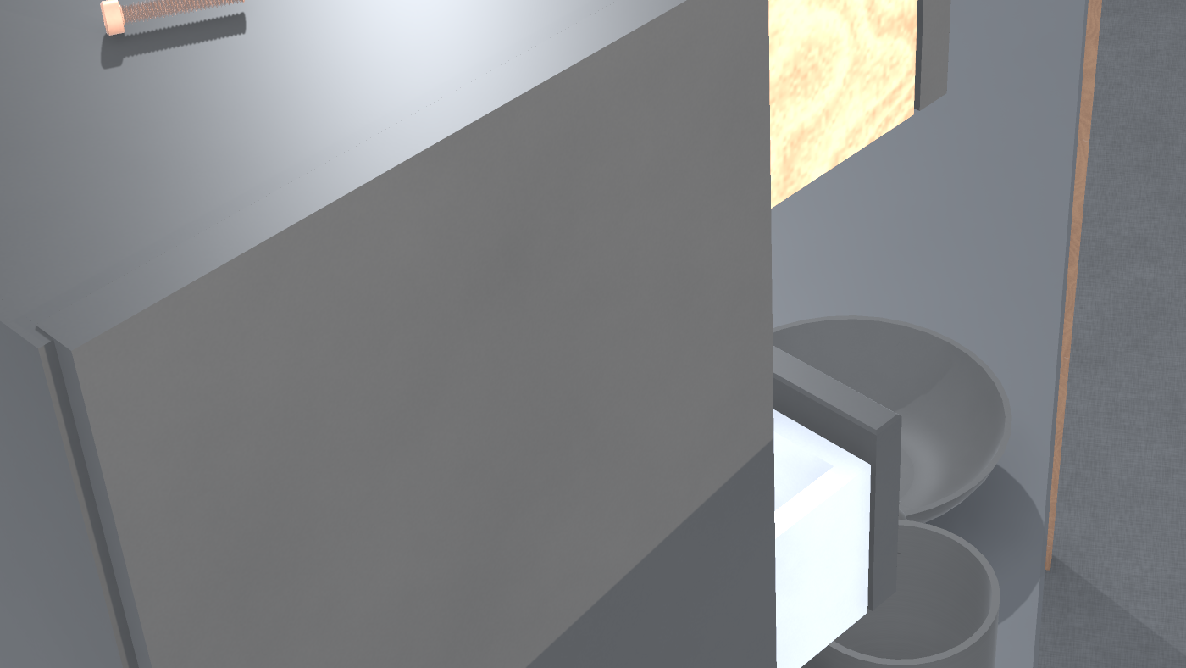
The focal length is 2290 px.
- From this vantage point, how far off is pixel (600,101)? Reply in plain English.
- About 50.7 centimeters from the camera.
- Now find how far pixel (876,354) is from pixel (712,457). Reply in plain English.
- I get 53.0 centimeters.
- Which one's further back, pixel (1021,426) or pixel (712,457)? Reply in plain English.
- That would be pixel (1021,426).
